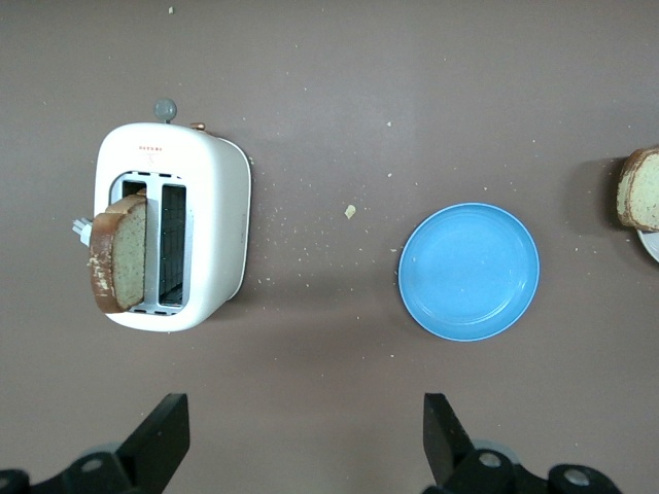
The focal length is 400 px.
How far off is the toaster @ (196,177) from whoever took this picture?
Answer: 40.3 centimeters.
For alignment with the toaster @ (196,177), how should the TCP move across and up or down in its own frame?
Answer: 12.8 centimeters left / 11.6 centimeters up.
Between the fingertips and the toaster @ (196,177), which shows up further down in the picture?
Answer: The fingertips.
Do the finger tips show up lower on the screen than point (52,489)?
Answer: No.
